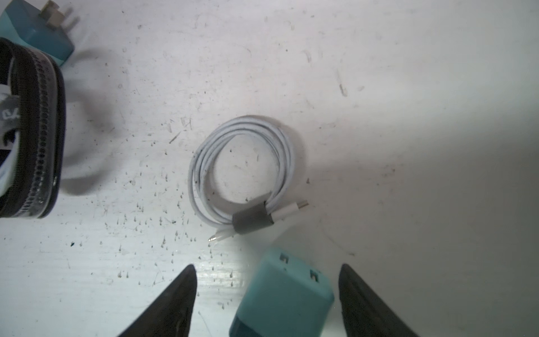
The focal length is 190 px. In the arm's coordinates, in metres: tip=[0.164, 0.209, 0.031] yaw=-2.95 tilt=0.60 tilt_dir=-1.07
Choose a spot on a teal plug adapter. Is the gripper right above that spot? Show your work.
Teal plug adapter: at (283, 298)
Going straight down, the gripper lands at: (268, 274)
Error right in the image ≈ 0.007 m
Error up in the image ≈ -0.010 m
Image right, in the arm's axes = (cos(yaw), sin(yaw)) = (cos(-2.95), sin(-2.95)) = (-0.982, -0.190)
Image up, in the arm's axes = (-sin(yaw), cos(yaw)) = (0.190, -0.982)
Move = error right × image right + error up × image up = 0.007 × (-0.982, -0.190) + (-0.010) × (0.190, -0.982) = (-0.009, 0.008) m
Target = tip + move = (0.164, 0.209) + (-0.009, 0.008) = (0.155, 0.217) m
Distance to move = √((-0.009)² + 0.008²) = 0.012 m
Lined up (within 0.02 m)? 0.012 < 0.02, so yes
